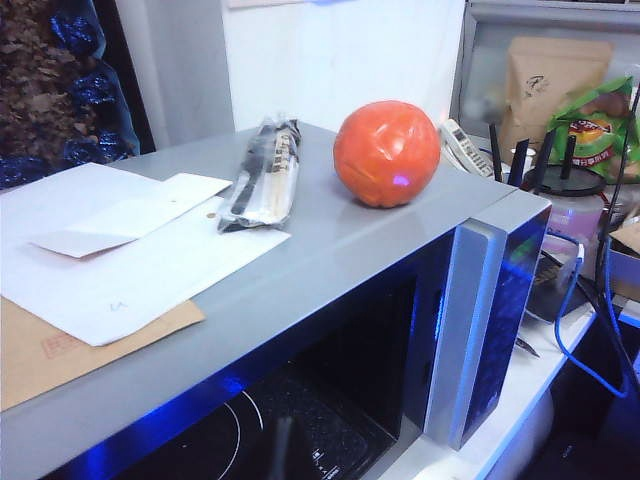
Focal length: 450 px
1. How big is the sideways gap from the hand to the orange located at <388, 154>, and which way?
46 mm right
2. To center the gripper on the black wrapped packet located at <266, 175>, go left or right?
Left
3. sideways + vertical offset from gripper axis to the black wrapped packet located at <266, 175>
42 mm left / 49 mm down
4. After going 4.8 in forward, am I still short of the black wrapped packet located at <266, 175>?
Yes
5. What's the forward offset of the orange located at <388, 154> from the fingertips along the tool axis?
Around 223 mm
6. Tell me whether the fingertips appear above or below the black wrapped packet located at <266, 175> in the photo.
Below
